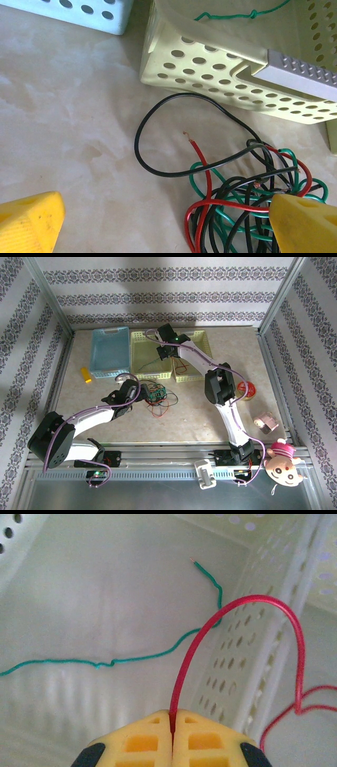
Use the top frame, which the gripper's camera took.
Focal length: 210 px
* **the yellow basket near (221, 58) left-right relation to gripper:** Right.
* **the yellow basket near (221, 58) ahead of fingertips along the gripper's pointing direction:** 6 centimetres.
